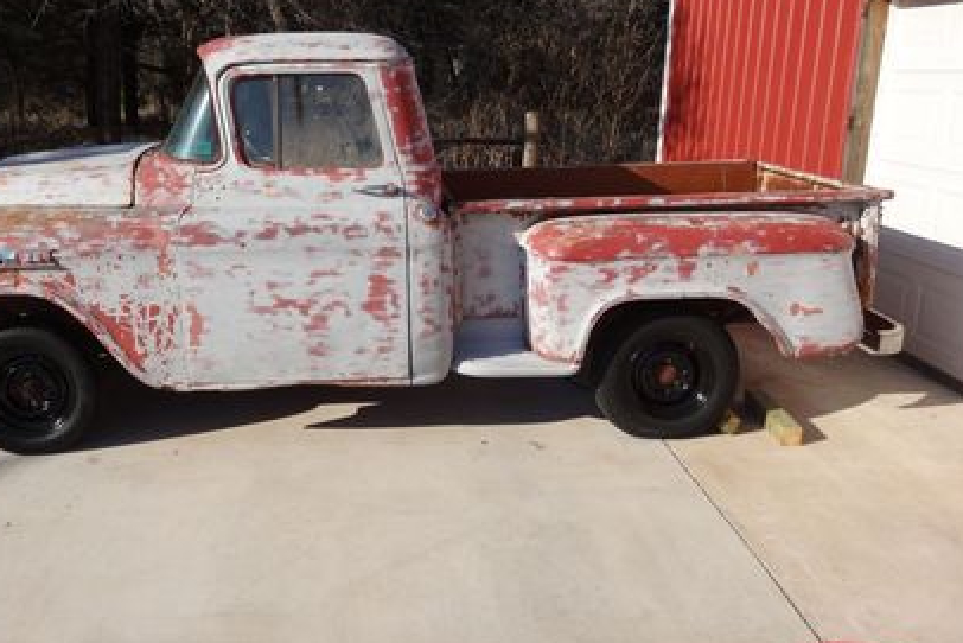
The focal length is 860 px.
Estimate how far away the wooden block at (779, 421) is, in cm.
450.4
